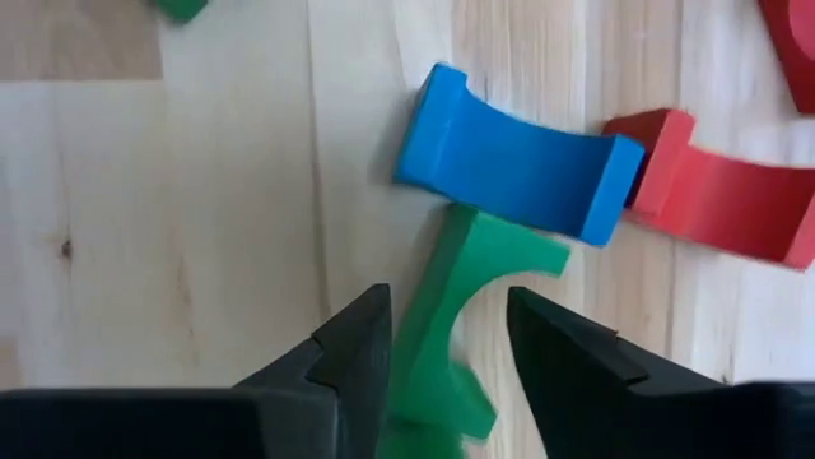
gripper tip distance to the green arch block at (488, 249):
1.6 cm
